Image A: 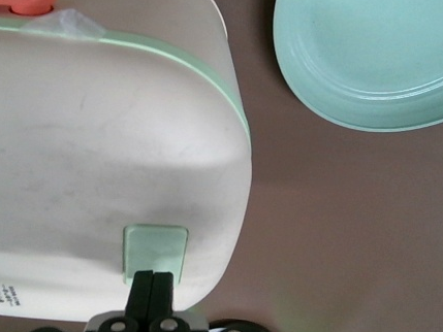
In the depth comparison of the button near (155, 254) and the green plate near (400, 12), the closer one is the button.
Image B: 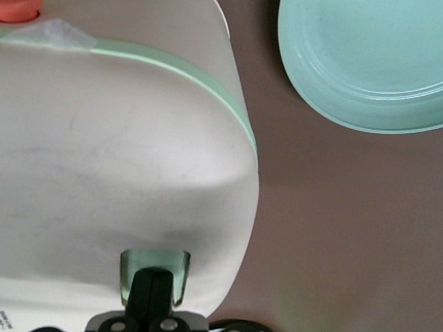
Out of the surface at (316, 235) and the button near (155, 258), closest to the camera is the button near (155, 258).
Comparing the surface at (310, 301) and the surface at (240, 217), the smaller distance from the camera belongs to the surface at (240, 217).
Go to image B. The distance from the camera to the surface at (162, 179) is 12.5 centimeters.
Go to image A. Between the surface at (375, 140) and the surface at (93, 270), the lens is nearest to the surface at (93, 270).
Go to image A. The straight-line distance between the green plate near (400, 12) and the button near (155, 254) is 24.3 centimeters.
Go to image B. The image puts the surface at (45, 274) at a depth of 15.0 centimeters.
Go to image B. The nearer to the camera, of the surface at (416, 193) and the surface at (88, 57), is the surface at (88, 57).
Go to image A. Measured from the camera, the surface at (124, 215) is 15.1 centimeters away.
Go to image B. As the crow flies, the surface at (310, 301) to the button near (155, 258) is 44.3 centimeters.
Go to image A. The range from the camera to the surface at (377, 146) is 37.4 centimeters.
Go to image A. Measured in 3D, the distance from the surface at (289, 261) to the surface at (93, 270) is 35.0 centimeters.
